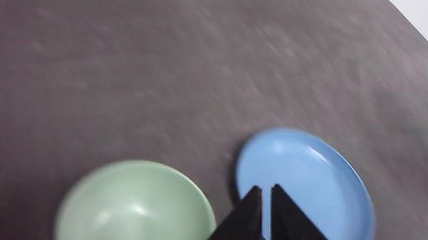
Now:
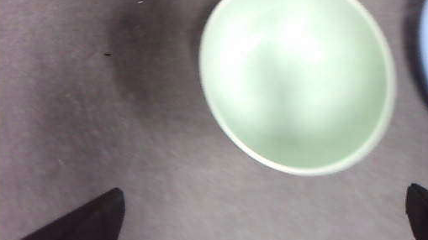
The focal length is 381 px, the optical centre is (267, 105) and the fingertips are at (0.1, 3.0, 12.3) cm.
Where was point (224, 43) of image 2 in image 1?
[78, 224]
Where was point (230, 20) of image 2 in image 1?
[83, 206]
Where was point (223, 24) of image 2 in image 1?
[76, 211]
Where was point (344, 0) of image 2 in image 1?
[179, 176]
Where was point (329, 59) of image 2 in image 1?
[171, 219]
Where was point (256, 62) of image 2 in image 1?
[108, 234]
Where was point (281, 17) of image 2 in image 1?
[128, 196]
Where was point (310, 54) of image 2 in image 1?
[156, 218]
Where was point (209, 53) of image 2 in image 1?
[66, 235]
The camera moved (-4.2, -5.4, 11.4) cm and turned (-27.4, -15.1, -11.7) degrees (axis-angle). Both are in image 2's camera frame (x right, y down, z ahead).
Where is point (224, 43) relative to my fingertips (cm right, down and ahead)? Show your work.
In image 1: (78, 224)
Lens distortion: small
Without the rotation = (78, 224) rotated by (27.4, 15.1, 11.7) degrees = (193, 8)
Disparity in y = 8 - 43 = -35 px
Pixels from centre = 8 - 105 = -97 px
Depth = (focal length * move down - pixels from centre * move ahead) / disparity = (381 * (-5.4) - (-97) * 11.4) / (-35) = (-2057.4 - (-1105.8)) / (-35) = -951.6 / (-35) = 27.2 cm
Right of the camera = (x - centre x) * depth / focal length = (224 - 267) * 27.2 / 381 = -3.1 cm
Down from the camera = (y - centre y) * depth / focal length = (43 - 105) * 27.2 / 381 = -4.4 cm
From the fingertips = (right, down, depth) - fingertips = (-3.1, -4.4, 27.2) - (0.1, 3.0, 12.3) = (-3.2, -7.4, 14.9) cm
Between the fingers? no
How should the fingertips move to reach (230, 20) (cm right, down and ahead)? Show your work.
In image 1: (83, 206)
Lens distortion: small
Without the rotation = (83, 206) rotated by (27.4, 15.1, 11.7) degrees = (198, -7)
Disparity in x = 198 - 230 = -32 px
Pixels from centre = 198 - 267 = -69 px
Depth = (focal length * move right - pixels from centre * move ahead) / disparity = (381 * (-4.2) - (-69) * 11.4) / (-32) = (-1600.2 - (-786.6)) / (-32) = -813.6 / (-32) = 25.4 cm
Right of the camera = (x - centre x) * depth / focal length = (230 - 267) * 25.4 / 381 = -2.5 cm
Down from the camera = (y - centre y) * depth / focal length = (20 - 105) * 25.4 / 381 = -5.7 cm
From the fingertips = (right, down, depth) - fingertips = (-2.5, -5.7, 25.4) - (0.1, 3.0, 12.3) = (-2.6, -8.7, 13.1) cm
Between the fingers? no
